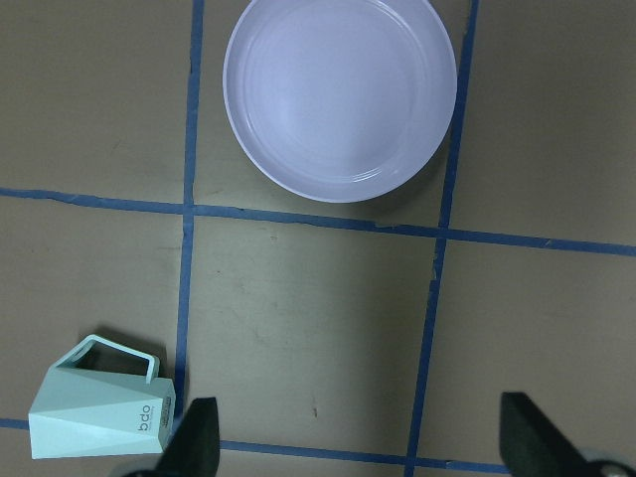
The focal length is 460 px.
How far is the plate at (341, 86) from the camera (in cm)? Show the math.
Actual size: about 19.9 cm
Edges: (225, 101), (454, 101)
Apparent size = 454 - 225 = 229 px
Distance = focal length * actual size / apparent size = 460 * 19.9 / 229 = 40.0 cm
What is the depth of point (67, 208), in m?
0.437
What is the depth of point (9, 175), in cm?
43.2
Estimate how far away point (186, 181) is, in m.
0.433
